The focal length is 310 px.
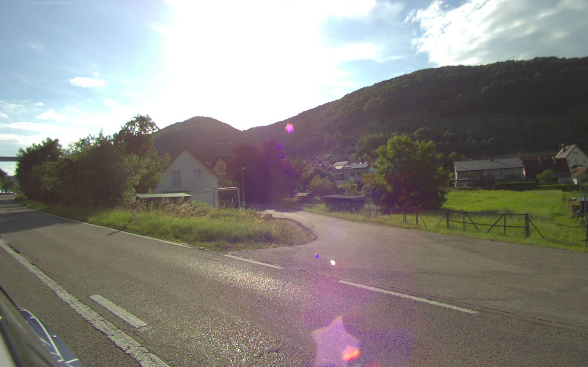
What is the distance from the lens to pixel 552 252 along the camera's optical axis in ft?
25.8

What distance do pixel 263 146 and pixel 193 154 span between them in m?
11.8

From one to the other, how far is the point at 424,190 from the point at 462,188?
142ft

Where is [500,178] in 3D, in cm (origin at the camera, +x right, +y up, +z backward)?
(5407, 98, -7829)

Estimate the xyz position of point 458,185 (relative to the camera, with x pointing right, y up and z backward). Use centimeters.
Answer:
(4009, -65, -7245)

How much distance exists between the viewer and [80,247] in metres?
7.44

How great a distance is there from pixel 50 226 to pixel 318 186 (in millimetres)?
44214

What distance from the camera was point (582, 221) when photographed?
76.5 ft

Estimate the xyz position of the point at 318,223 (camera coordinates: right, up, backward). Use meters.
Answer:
(1.77, -2.42, -18.79)

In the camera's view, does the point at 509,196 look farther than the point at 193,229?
Yes

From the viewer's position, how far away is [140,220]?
1130cm

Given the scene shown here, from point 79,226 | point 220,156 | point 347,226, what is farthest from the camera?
point 220,156

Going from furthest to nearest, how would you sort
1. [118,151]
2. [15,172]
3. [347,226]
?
[15,172], [118,151], [347,226]

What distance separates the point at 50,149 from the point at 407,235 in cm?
5363

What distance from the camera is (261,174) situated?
46.2 meters

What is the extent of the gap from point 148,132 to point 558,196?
5584 centimetres

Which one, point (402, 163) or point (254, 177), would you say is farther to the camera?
point (254, 177)

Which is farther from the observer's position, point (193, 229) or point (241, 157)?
point (241, 157)

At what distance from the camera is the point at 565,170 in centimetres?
7822

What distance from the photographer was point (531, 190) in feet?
195

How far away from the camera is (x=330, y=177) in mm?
64427

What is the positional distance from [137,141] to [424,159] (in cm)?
2990

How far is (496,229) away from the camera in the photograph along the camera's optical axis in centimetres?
1421
